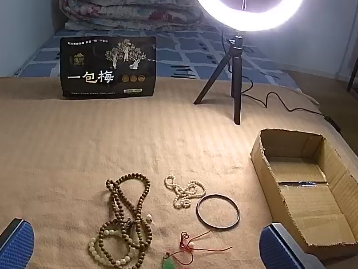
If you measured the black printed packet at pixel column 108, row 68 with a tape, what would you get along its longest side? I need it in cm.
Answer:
24 cm.
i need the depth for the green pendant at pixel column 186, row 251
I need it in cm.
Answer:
35 cm.
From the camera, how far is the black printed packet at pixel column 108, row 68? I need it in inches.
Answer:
25 in.
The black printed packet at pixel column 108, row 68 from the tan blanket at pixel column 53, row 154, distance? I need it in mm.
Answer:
263 mm.
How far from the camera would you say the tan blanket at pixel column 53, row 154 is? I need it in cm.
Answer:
50 cm.
